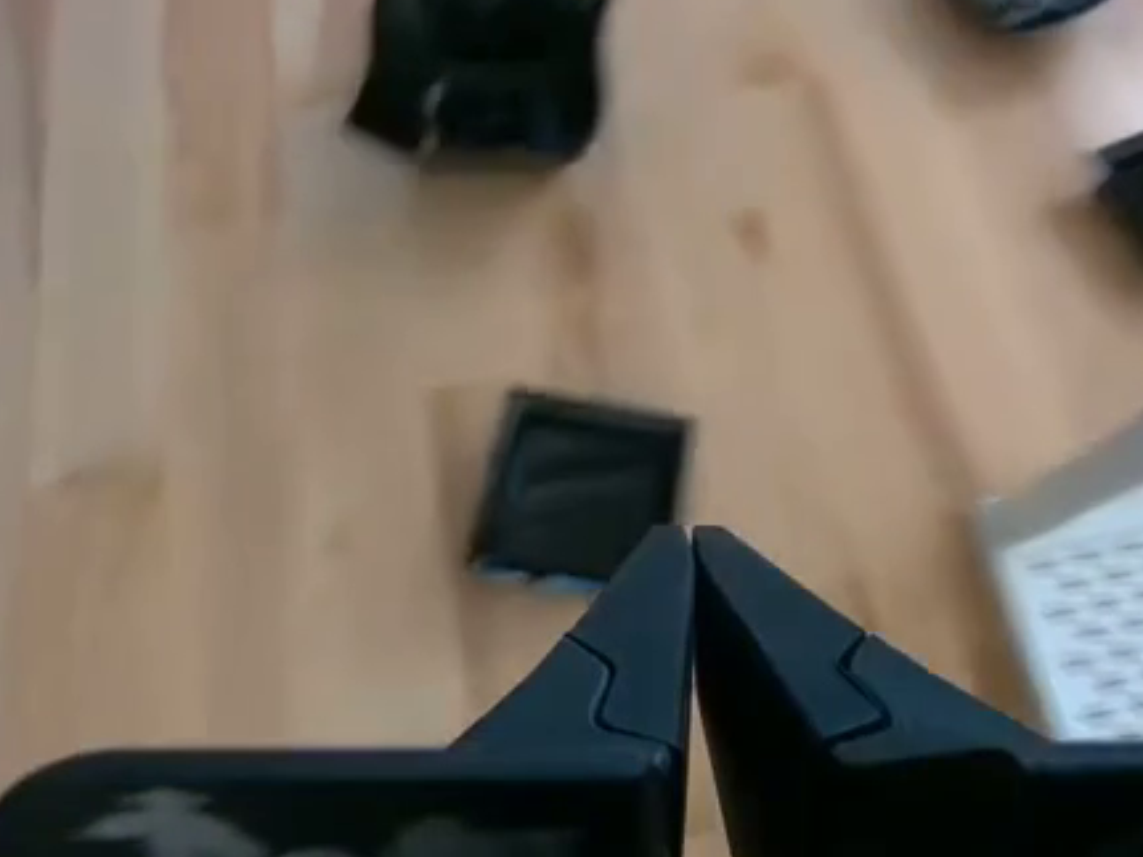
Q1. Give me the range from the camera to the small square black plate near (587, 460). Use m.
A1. Looks like 0.281 metres.

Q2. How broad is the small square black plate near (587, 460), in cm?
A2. I'd say 6.0 centimetres.

